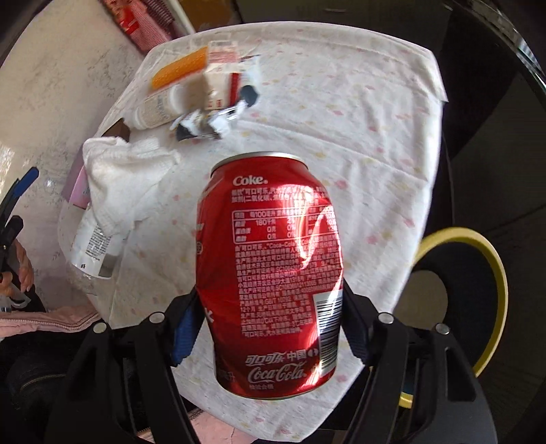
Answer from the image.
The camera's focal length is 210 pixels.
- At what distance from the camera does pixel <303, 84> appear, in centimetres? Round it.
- Along the camera's viewing axis, pixel <303, 84> is 22 cm out.
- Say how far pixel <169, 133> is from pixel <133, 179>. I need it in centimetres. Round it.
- The 3D distance between pixel <169, 133> and pixel <133, 179> comes to 9 cm.
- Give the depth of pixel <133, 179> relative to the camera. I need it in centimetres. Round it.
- The distance between the lens and pixel <133, 179> is 19 cm.
